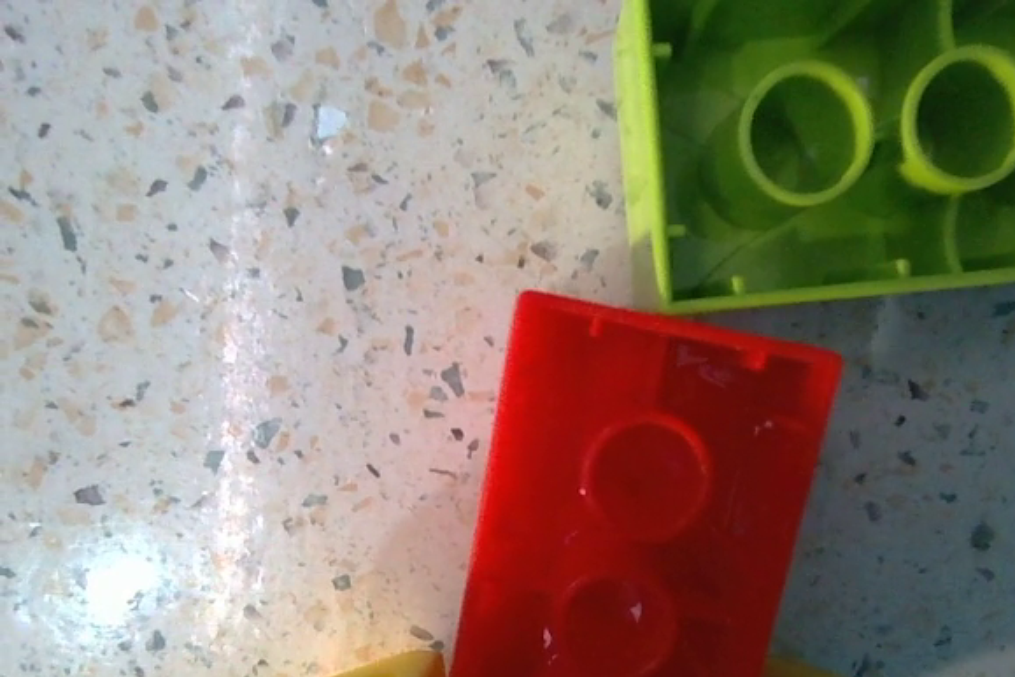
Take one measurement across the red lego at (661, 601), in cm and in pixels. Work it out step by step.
Physical size ≈ 3.0 cm
Edge pixels: (472, 565), (772, 622)
Apparent size = √((772 - 472)² + (622 - 565)²) = 305 px
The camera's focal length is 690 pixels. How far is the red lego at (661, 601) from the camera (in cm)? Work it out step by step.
Distance from the camera = focal length · physical size / apparent size = 690 · 3.0 / 305 = 6.8 cm
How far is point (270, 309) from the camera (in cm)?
8.5
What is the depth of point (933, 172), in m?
0.07
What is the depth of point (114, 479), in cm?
8.8
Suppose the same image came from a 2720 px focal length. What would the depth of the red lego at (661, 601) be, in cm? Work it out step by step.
Distance from the camera = focal length · physical size / apparent size = 2720 · 3.0 / 305 = 26.8 cm
